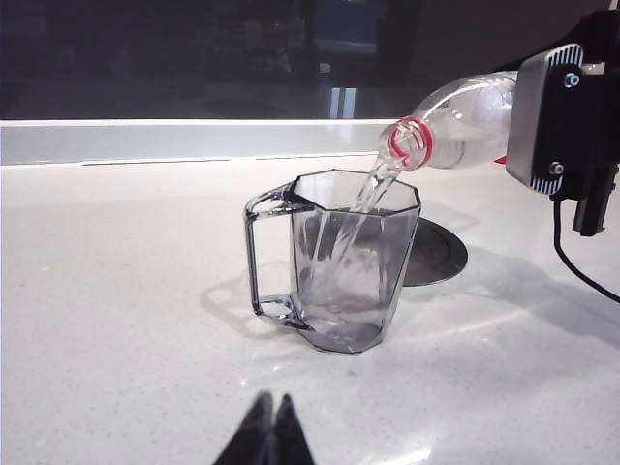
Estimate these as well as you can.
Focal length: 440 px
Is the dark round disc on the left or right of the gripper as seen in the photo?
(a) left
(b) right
b

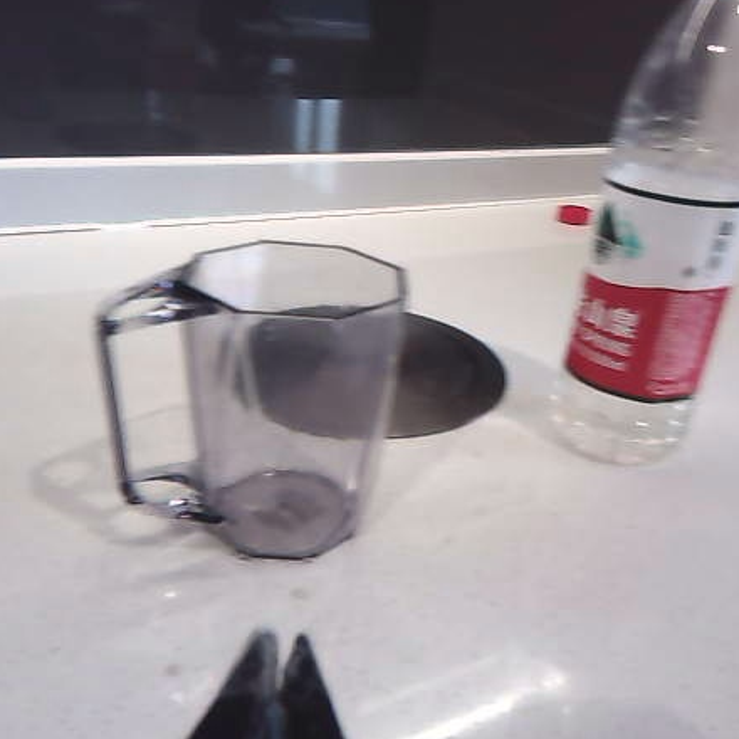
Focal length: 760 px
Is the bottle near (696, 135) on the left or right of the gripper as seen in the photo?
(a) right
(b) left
a

